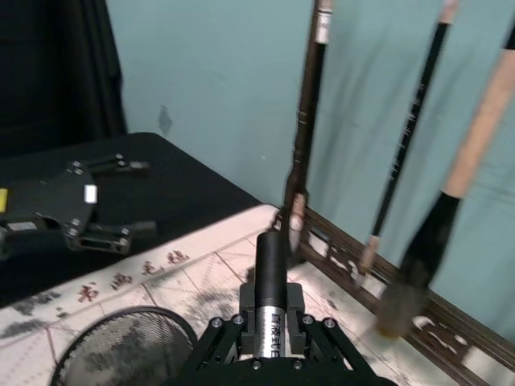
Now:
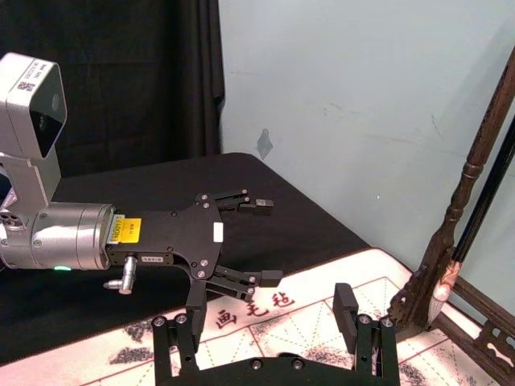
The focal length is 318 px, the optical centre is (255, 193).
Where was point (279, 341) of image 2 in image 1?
[172, 291]
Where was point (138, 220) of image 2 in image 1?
[5, 191]
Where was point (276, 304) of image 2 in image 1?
[170, 261]
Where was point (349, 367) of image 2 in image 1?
[234, 301]
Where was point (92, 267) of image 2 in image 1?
out of view
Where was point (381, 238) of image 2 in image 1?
[270, 194]
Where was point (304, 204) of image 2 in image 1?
[204, 173]
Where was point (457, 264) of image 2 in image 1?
[301, 196]
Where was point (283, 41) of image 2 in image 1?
[167, 15]
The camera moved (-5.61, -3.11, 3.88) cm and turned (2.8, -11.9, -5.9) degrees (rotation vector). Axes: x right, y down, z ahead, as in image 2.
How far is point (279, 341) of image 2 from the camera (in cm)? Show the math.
In image 1: (172, 291)
Lens distortion: small
Corrected for the turn = (172, 291) rotated by (-2.8, 11.9, 5.9) degrees = (229, 299)
Parallax in x = 229 − 279 = -50 px
Pixels from centre = 229 − 255 = -26 px
Depth = (focal length × move right − pixels from centre × move ahead) / parallax = (318 × (-5.61) − (-26) × 3.88) / (-50) = (-1783.98 − (-100.88)) / (-50) = -1683.1 / (-50) = 33.7 cm
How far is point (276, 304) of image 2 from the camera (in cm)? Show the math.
In image 1: (170, 261)
Lens distortion: small
Corrected for the turn = (170, 261) rotated by (-2.8, 11.9, 5.9) degrees = (230, 269)
Parallax in x = 230 − 276 = -46 px
Pixels from centre = 230 − 255 = -25 px
Depth = (focal length × move right − pixels from centre × move ahead) / parallax = (318 × (-5.61) − (-25) × 3.88) / (-46) = (-1783.98 − (-97)) / (-46) = -1686.98 / (-46) = 36.7 cm
